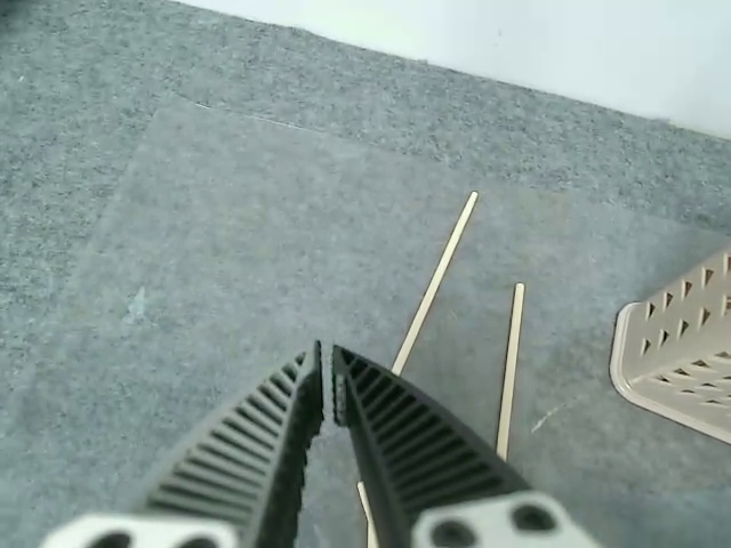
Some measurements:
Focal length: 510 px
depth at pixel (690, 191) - 41.9 centimetres
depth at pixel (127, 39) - 39.9 centimetres
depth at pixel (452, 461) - 8.8 centimetres
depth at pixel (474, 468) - 8.6 centimetres
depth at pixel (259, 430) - 9.6 centimetres
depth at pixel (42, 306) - 29.9 centimetres
